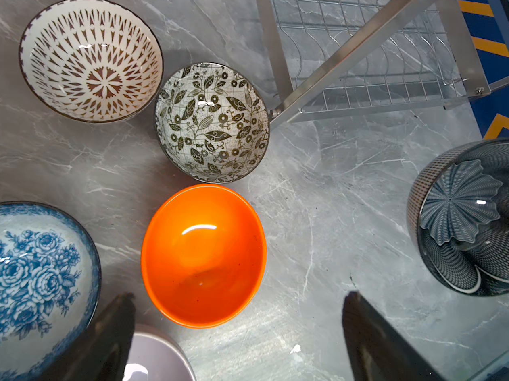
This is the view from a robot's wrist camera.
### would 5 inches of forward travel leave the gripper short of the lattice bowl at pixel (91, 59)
yes

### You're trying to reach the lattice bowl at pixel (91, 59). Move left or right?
left

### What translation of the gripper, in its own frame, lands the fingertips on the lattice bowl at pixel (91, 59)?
6.0 inches to the left, then 1.7 inches up, then 8.9 inches forward

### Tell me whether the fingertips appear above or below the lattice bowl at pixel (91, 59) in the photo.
below

